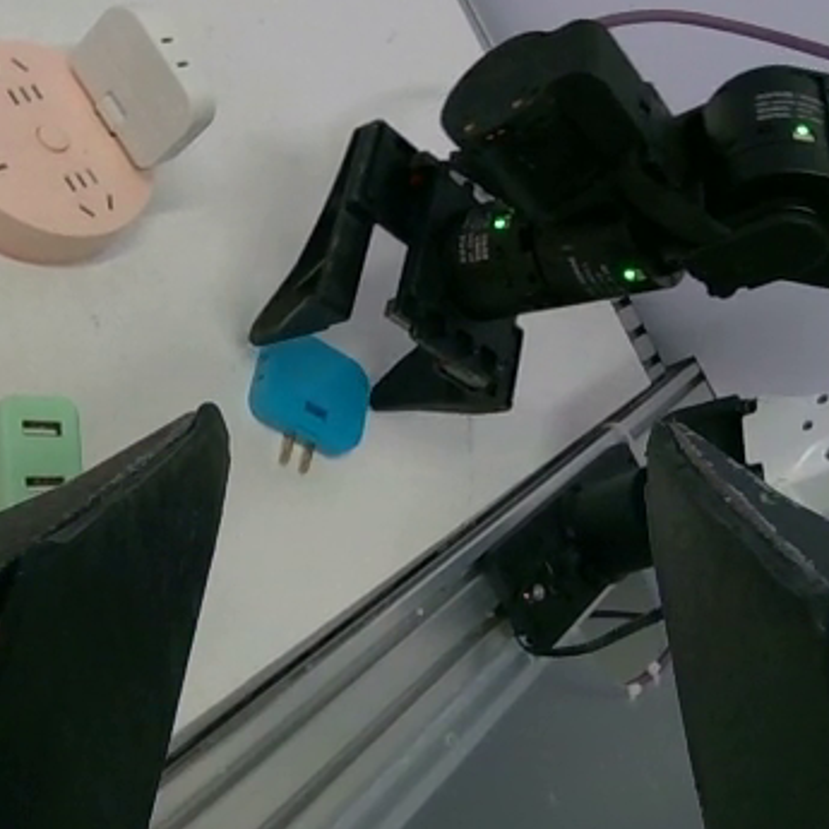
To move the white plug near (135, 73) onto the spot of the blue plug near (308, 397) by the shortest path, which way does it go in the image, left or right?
Right
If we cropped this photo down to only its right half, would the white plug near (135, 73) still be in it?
No
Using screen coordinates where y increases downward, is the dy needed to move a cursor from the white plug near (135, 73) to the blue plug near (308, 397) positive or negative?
Positive
